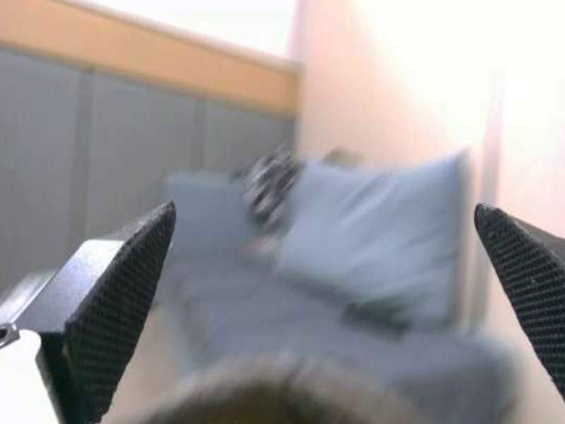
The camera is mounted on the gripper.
- shallower of the point at (159, 316) and the point at (433, 78): the point at (433, 78)
- the point at (234, 6) farther than the point at (424, 246) by: 3 ft
- the point at (159, 316) to the point at (373, 297) straight line: 4 ft
- the point at (33, 264) depth value: 5 ft
- camera range to the point at (95, 101): 5 ft
- camera depth of the point at (373, 297): 3 ft
